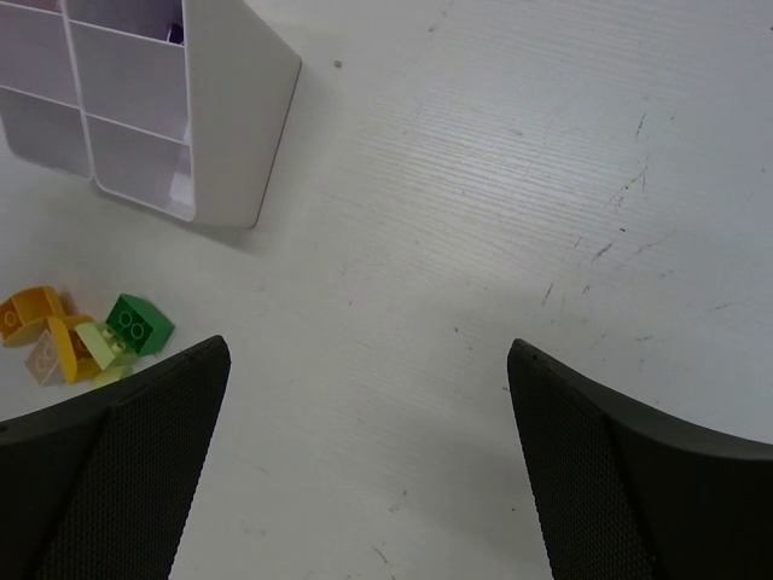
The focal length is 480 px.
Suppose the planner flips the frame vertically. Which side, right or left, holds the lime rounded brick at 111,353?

left

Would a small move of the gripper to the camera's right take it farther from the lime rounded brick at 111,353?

yes

